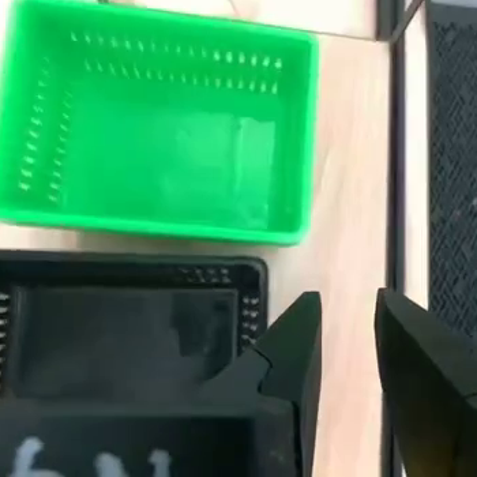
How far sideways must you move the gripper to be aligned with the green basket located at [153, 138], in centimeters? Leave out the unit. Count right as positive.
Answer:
-10.3
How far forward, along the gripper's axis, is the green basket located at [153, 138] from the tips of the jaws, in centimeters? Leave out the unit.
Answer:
17.4
